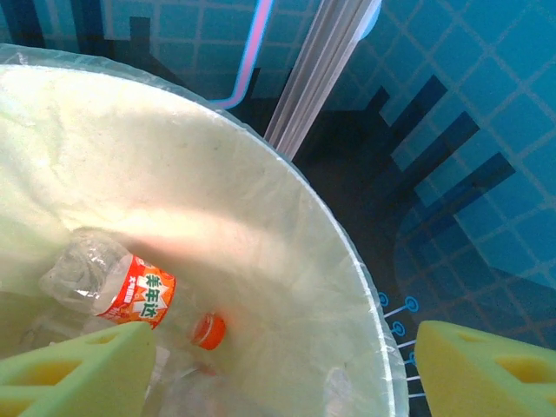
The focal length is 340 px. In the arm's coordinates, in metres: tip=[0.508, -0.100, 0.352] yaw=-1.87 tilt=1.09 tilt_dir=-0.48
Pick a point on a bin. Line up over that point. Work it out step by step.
Bin: at (347, 252)
Spot straight below the gripper: (188, 410)
Offset right in the image ≈ 0.048 m
Offset up in the image ≈ 0.055 m
Image right, in the arm's axes = (cos(yaw), sin(yaw)) = (cos(-1.87), sin(-1.87)) = (-0.295, -0.956)
Image up, in the arm's axes = (-sin(yaw), cos(yaw)) = (0.956, -0.295)
Move = offset right * image right + offset up * image up = 0.048 * (-0.295, -0.956) + 0.055 * (0.956, -0.295) = (0.038, -0.062) m
Goal = tip + move = (0.508, -0.100) + (0.038, -0.062) = (0.546, -0.162) m
Distance to move = sqrt(0.038^2 + (-0.062)^2) = 0.073 m
Lined up already (within 0.02 m)? 0.073 >= 0.02, so no
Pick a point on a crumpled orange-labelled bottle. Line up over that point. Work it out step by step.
Crumpled orange-labelled bottle: at (114, 281)
Spot straight below the gripper: (188, 410)
Offset right in the image ≈ -0.075 m
Offset up in the image ≈ 0.077 m
Image right, in the arm's axes = (cos(yaw), sin(yaw)) = (cos(-1.87), sin(-1.87)) = (-0.295, -0.956)
Image up, in the arm's axes = (-sin(yaw), cos(yaw)) = (0.956, -0.295)
Move = offset right * image right + offset up * image up = -0.075 * (-0.295, -0.956) + 0.077 * (0.956, -0.295) = (0.096, 0.049) m
Goal = tip + move = (0.508, -0.100) + (0.096, 0.049) = (0.604, -0.051) m
Distance to move = sqrt(0.096^2 + 0.049^2) = 0.108 m
Lined up already (within 0.02 m)? 0.108 >= 0.02, so no
